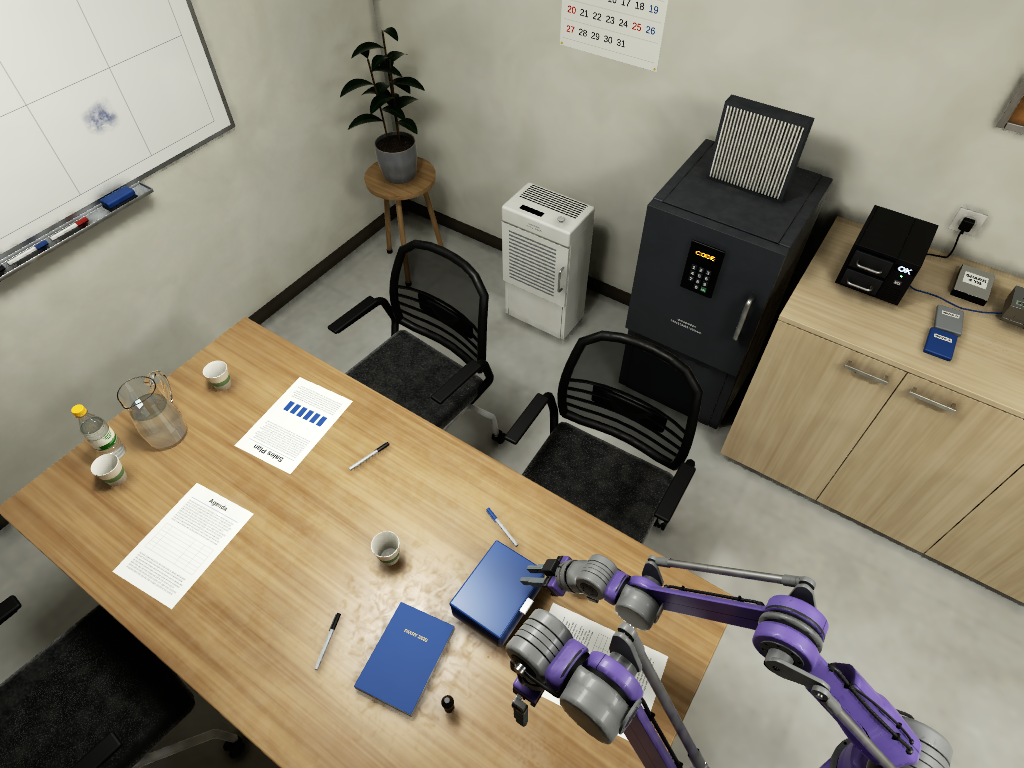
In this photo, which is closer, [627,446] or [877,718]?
[877,718]

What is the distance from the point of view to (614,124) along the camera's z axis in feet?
8.825

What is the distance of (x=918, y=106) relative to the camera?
2038 mm

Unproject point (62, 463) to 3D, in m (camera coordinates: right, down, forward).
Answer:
(-1.302, 0.230, 1.901)

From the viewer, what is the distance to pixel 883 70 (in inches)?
79.85

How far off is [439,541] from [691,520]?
1228 mm

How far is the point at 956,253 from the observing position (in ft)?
7.420

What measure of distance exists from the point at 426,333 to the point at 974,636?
2.225 meters

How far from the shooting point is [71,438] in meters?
2.657

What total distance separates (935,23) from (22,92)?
270.2 centimetres

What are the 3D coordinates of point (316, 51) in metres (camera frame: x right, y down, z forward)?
(-0.846, -1.439, 2.840)

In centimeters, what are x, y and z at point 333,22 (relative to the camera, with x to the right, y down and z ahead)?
(-77.5, -156.9, 284.9)

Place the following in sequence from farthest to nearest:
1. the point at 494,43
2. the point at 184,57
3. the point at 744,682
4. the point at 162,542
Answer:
the point at 494,43
the point at 184,57
the point at 744,682
the point at 162,542

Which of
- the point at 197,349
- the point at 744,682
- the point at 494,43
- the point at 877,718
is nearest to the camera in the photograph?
the point at 877,718

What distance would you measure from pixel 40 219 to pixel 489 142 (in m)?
1.849

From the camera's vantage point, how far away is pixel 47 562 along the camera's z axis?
247.8cm

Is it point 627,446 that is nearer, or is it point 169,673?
point 169,673

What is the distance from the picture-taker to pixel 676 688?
1.506 meters

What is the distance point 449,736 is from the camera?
144.7 centimetres

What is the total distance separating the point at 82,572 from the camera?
1691 millimetres

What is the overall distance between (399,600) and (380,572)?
0.304ft

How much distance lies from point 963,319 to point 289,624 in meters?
2.171

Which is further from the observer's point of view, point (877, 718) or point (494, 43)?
point (494, 43)
